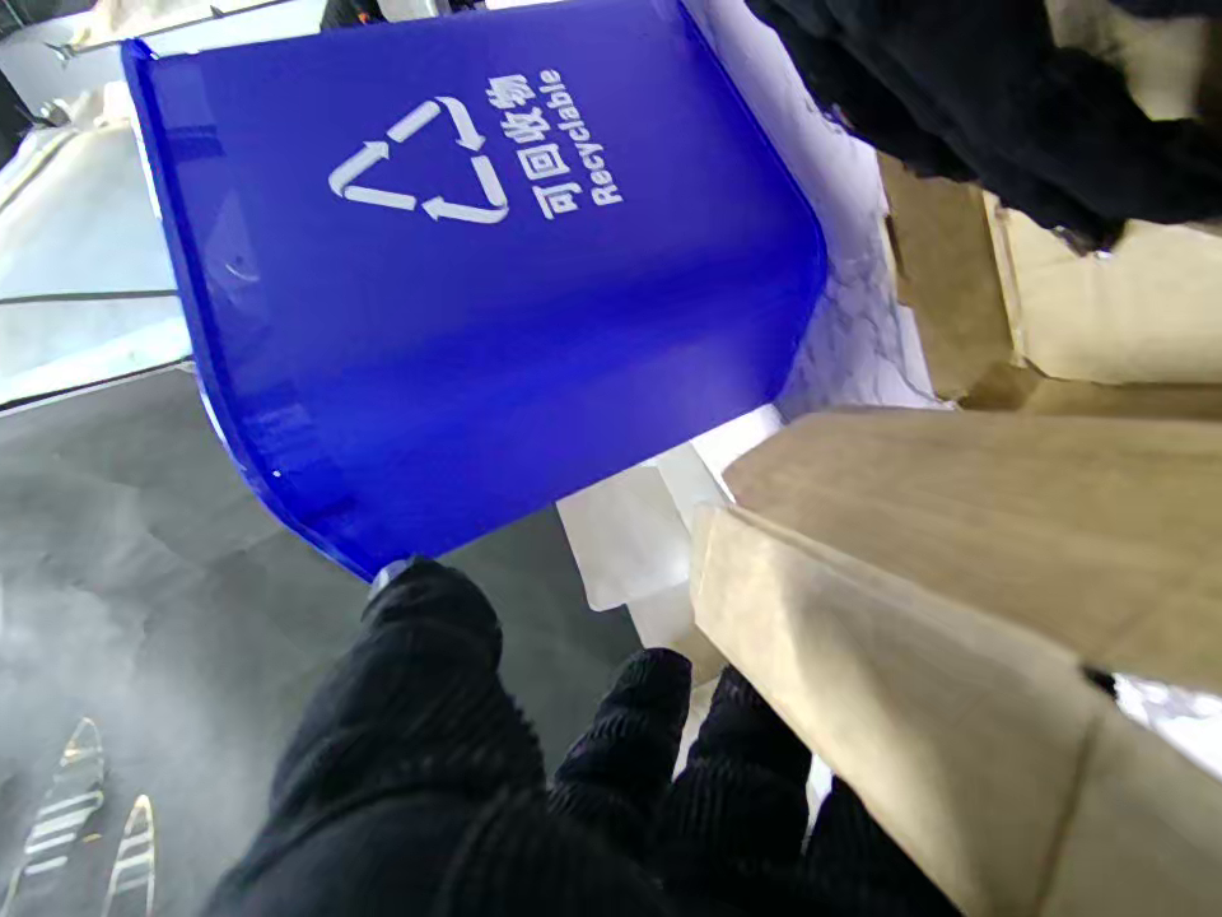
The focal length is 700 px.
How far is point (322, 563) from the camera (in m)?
0.798
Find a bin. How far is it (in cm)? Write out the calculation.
Pixel: (467, 292)
Endpoints: (187, 325), (792, 175)
Size in the image = √((792 - 187)² + (325 - 175)²) = 623 px
Actual size ≈ 24.7 cm
Distance from the camera = focal length × actual size / size in the image = 700 × 24.7 / 623 = 27.8 cm
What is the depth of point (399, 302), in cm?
26.0
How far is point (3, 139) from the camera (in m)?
2.303
